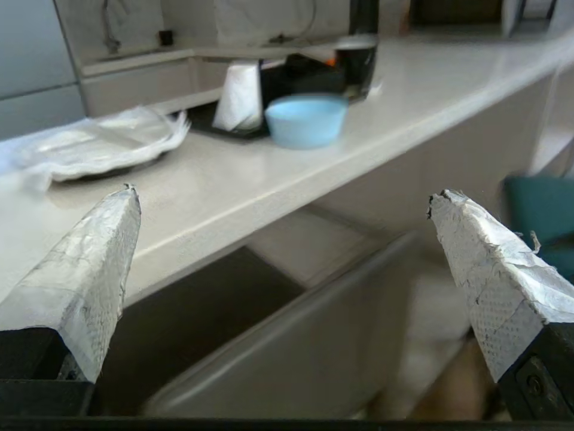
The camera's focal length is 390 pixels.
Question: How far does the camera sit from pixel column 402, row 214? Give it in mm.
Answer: 1656 millimetres

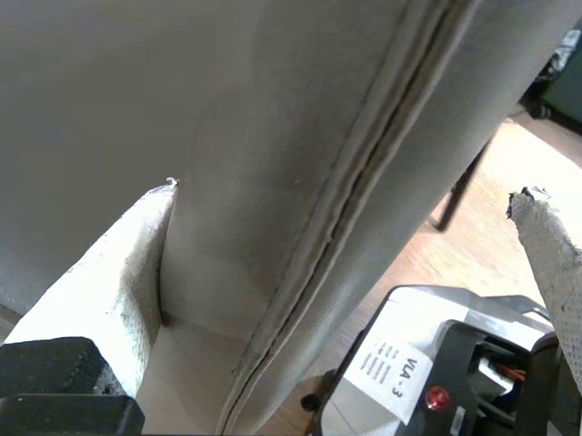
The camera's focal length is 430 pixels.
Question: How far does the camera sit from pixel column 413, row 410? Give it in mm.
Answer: 547 millimetres

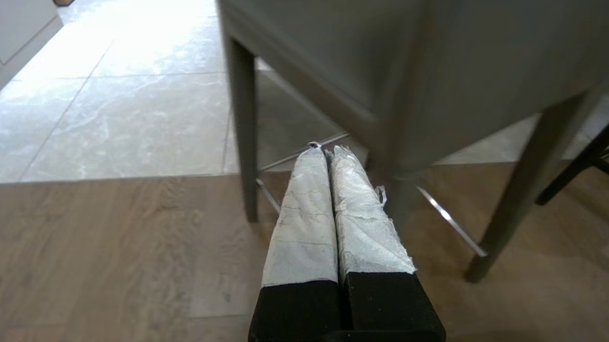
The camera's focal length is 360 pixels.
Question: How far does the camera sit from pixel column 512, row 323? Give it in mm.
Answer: 778 millimetres

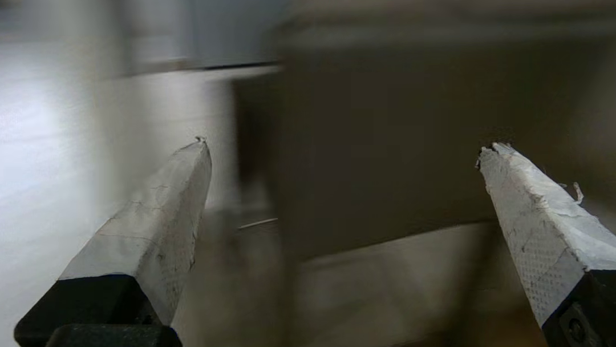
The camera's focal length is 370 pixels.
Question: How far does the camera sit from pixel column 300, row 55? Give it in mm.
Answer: 258 millimetres

